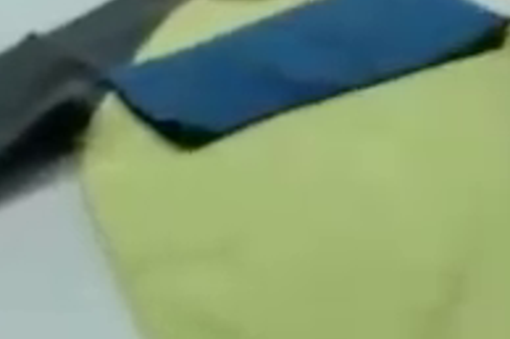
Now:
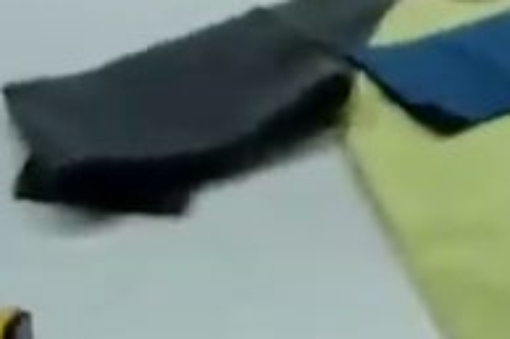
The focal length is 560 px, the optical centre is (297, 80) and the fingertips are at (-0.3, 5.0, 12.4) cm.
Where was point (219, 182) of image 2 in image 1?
out of view
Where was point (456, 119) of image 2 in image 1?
[200, 132]
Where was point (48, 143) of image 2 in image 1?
out of view
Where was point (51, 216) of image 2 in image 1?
out of view
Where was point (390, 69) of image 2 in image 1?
[141, 86]
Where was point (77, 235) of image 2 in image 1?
out of view
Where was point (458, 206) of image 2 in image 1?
[191, 224]
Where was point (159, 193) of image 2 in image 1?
out of view
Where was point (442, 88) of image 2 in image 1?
[192, 99]
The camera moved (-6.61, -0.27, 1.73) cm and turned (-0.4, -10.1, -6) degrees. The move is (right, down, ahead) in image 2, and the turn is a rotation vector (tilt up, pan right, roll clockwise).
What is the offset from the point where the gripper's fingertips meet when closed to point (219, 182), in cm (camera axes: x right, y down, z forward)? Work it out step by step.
Same point in image 1: out of view, so can't triangulate
Depth ≈ 26.2 cm
Right of the camera = (x - centre x) * depth / focal length = (219 - 297) * 26.2 / 560 = -3.6 cm
Down from the camera = (y - centre y) * depth / focal length = (182 - 80) * 26.2 / 560 = 4.8 cm
From the fingertips = (right, down, depth) - fingertips = (-3.6, 4.8, 26.2) - (-0.3, 5.0, 12.4) = (-3.3, -0.2, 13.8) cm
Between the fingers? no
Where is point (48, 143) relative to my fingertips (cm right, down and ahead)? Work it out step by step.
Same point in image 1: out of view, so can't triangulate
Depth ≈ 25.7 cm
Right of the camera ≈ -12.3 cm
Down from the camera ≈ 3.1 cm
From the fingertips = (right, down, depth) - fingertips = (-12.3, 3.1, 25.7) - (-0.3, 5.0, 12.4) = (-12.0, -1.9, 13.3) cm
Between the fingers? no
